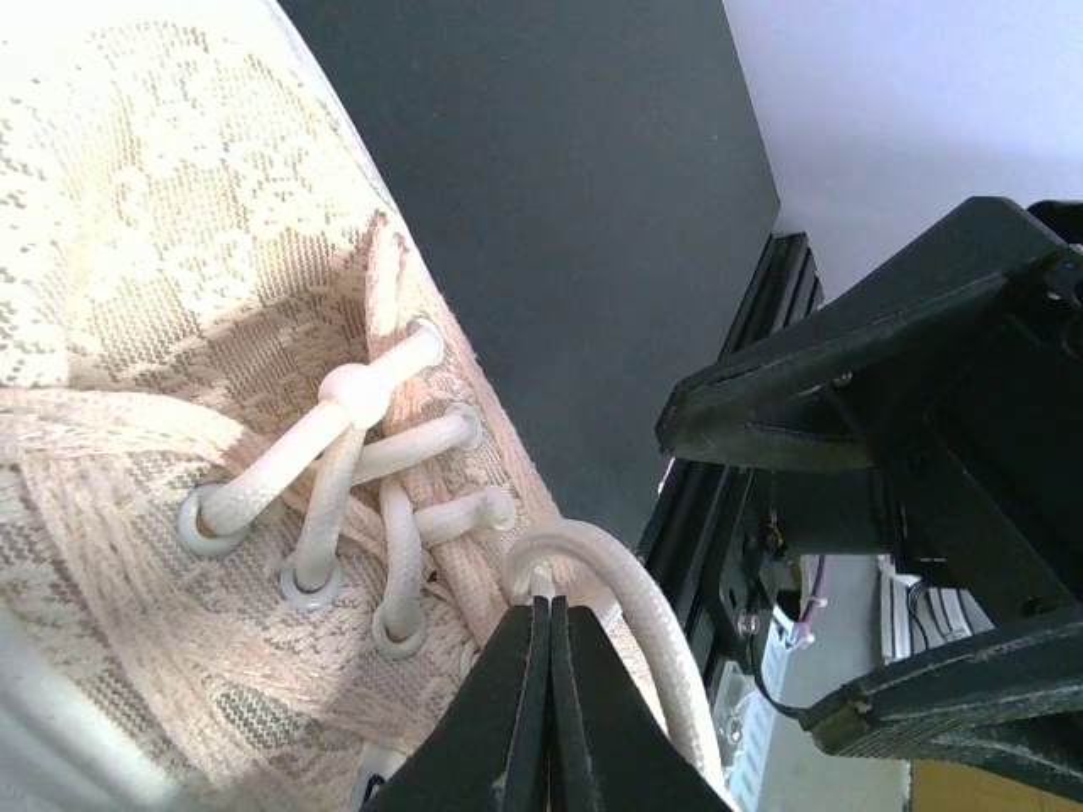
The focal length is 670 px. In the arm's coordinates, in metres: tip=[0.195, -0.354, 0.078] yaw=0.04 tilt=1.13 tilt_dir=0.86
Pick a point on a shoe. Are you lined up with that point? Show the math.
Shoe: at (280, 511)
Where the gripper would land, going straight down: (465, 636)
Offset right in the picture: about -0.030 m
Offset up in the picture: about 0.017 m
Picture right, in the arm's axes = (cos(yaw), sin(yaw)) = (cos(0.04), sin(0.04)) = (0.999, 0.040)
Picture up, in the arm's axes = (-sin(yaw), cos(yaw)) = (-0.040, 0.999)
Move = offset right * picture right + offset up * picture up = -0.030 * (0.999, 0.040) + 0.017 * (-0.040, 0.999) = (-0.031, 0.016) m
New position = tip + move = (0.195, -0.354) + (-0.031, 0.016) = (0.164, -0.338) m
Length of the move = sqrt((-0.031)^2 + 0.016^2) = 0.035 m
Lined up (within 0.02 m)? 0.035 >= 0.02, so no
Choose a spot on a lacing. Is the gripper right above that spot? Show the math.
Lacing: at (215, 515)
Where the gripper would land, going straight down: (465, 636)
Offset right in the picture: about -0.039 m
Offset up in the picture: about 0.016 m
Picture right, in the arm's axes = (cos(yaw), sin(yaw)) = (cos(0.04), sin(0.04)) = (0.999, 0.040)
Picture up, in the arm's axes = (-sin(yaw), cos(yaw)) = (-0.040, 0.999)
Move = offset right * picture right + offset up * picture up = -0.039 * (0.999, 0.040) + 0.016 * (-0.040, 0.999) = (-0.040, 0.014) m
New position = tip + move = (0.195, -0.354) + (-0.040, 0.014) = (0.155, -0.340) m
Length of the move = sqrt((-0.040)^2 + 0.014^2) = 0.042 m
Lined up (within 0.02 m)? 0.042 >= 0.02, so no
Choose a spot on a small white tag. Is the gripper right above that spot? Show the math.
Small white tag: at (381, 762)
Where the gripper would land, going straight down: (465, 636)
Offset right in the picture: about -0.015 m
Offset up in the picture: about -0.015 m
Picture right, in the arm's axes = (cos(yaw), sin(yaw)) = (cos(0.04), sin(0.04)) = (0.999, 0.040)
Picture up, in the arm's axes = (-sin(yaw), cos(yaw)) = (-0.040, 0.999)
Move = offset right * picture right + offset up * picture up = -0.015 * (0.999, 0.040) + (-0.015) * (-0.040, 0.999) = (-0.014, -0.016) m
New position = tip + move = (0.195, -0.354) + (-0.014, -0.016) = (0.181, -0.370) m
Length of the move = sqrt((-0.014)^2 + (-0.016)^2) = 0.021 m
Lined up (within 0.02 m)? 0.021 >= 0.02, so no
